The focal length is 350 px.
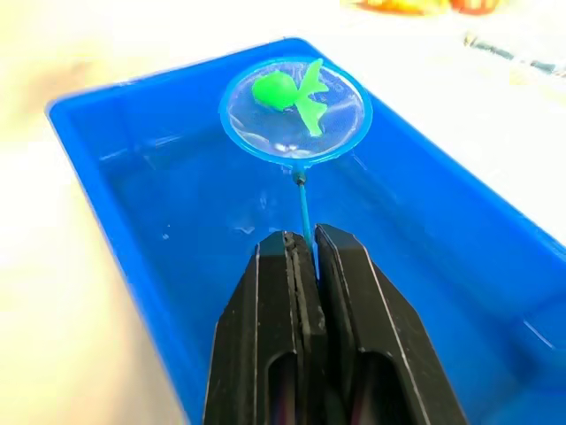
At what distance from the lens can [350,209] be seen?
0.23 m

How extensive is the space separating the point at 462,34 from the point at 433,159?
330mm

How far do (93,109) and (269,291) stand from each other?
8.00 inches

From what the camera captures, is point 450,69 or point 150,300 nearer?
point 150,300

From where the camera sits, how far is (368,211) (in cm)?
23.4

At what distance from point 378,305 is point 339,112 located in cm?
12.1

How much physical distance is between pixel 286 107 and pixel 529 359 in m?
0.18

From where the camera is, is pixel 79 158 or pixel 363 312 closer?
pixel 363 312

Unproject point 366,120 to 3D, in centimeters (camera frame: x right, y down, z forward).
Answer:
(3.9, -4.1, 16.0)

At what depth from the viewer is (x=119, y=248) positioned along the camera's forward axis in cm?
15.3

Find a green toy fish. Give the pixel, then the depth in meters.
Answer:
(279, 91), 0.169 meters

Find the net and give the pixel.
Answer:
(330, 124)

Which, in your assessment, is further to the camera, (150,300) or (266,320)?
(150,300)

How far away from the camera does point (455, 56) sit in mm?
402

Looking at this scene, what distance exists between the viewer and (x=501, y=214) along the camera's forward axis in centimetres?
17.9

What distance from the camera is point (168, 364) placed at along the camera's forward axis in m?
0.12

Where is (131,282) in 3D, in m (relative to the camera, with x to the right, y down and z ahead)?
(-0.062, 0.029, 0.141)

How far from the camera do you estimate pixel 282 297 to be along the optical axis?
0.06 meters

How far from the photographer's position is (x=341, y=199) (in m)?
0.24
